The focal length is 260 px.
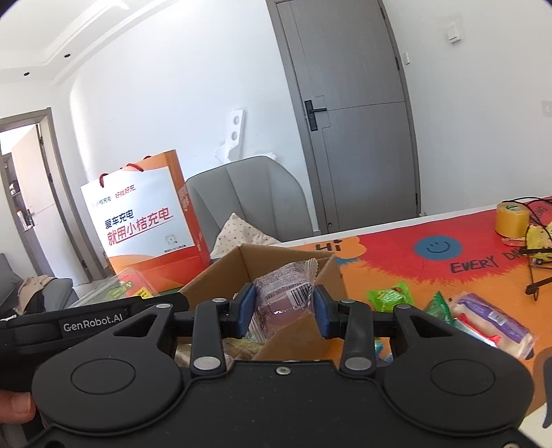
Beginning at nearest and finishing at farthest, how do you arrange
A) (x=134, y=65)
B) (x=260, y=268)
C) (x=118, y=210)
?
(x=260, y=268) → (x=118, y=210) → (x=134, y=65)

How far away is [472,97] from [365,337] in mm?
1299

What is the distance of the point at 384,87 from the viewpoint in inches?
63.18

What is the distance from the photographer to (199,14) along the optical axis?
4.769ft

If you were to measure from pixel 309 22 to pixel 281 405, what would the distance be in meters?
2.111

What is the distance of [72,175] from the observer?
79.06 inches

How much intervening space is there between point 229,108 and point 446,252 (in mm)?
1815

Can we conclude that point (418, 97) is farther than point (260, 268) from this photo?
Yes

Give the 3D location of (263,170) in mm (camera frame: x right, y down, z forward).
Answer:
(-80, -224, 1005)

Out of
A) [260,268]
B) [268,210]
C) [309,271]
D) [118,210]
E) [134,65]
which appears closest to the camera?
[309,271]

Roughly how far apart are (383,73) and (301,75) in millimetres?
622

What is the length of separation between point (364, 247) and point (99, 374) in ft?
1.602

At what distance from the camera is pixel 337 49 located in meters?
1.528

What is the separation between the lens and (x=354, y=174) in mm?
1901

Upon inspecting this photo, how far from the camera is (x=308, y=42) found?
5.010 feet

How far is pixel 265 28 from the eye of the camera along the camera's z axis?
1.500 meters

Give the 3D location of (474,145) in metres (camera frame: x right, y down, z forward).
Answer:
(0.925, -0.395, 0.946)

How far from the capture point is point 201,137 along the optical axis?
1.878m

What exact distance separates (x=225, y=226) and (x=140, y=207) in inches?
19.61

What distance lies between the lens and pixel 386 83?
158.9 cm

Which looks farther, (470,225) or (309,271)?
(470,225)

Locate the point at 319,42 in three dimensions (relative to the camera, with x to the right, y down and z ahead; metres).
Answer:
(0.263, -1.357, 1.520)

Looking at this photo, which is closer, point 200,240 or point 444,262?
point 444,262
